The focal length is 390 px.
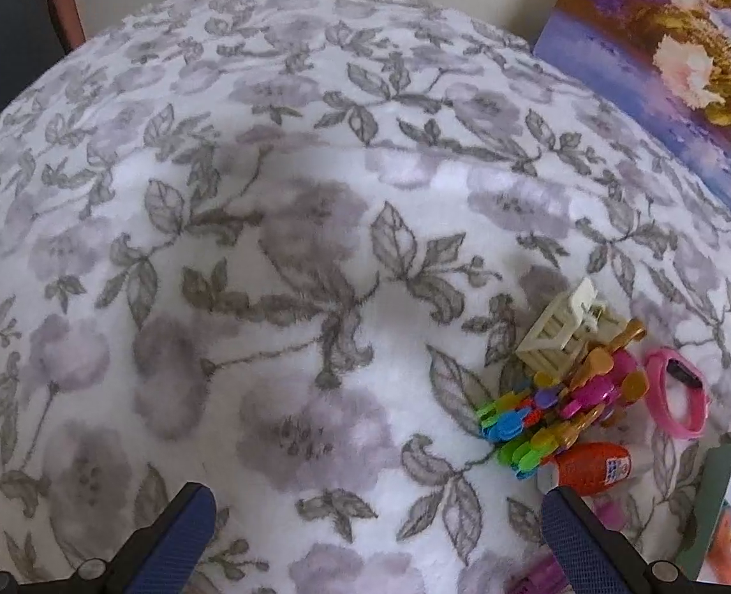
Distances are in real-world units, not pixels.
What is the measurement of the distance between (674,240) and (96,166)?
0.445 meters

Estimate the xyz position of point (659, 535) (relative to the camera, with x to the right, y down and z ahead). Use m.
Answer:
(0.183, 0.135, 0.155)

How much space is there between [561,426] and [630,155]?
0.297 m

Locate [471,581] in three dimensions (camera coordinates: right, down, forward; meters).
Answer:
(0.051, 0.133, 0.145)

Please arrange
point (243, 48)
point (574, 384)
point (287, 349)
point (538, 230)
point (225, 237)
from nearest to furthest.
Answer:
point (574, 384), point (287, 349), point (225, 237), point (538, 230), point (243, 48)

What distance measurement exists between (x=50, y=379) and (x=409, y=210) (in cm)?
23.5

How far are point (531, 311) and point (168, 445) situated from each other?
206 mm

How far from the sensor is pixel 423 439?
175mm

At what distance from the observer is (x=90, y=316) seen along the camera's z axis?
0.187m

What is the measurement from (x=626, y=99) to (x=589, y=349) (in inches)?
13.28

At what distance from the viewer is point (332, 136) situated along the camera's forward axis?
0.254m

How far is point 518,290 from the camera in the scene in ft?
0.703

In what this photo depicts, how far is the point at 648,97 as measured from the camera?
0.978 ft

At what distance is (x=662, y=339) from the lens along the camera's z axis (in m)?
0.211

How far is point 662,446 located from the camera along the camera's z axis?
7.08 inches

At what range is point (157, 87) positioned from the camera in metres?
0.281

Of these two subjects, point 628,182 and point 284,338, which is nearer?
point 284,338

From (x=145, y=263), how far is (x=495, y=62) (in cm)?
35.6

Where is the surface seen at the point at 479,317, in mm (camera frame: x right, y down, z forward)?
(61, 10, 205)

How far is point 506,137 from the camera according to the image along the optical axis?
0.273m

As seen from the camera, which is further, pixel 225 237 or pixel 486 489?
pixel 225 237

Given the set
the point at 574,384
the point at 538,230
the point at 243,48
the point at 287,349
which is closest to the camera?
the point at 574,384

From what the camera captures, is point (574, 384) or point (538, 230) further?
point (538, 230)
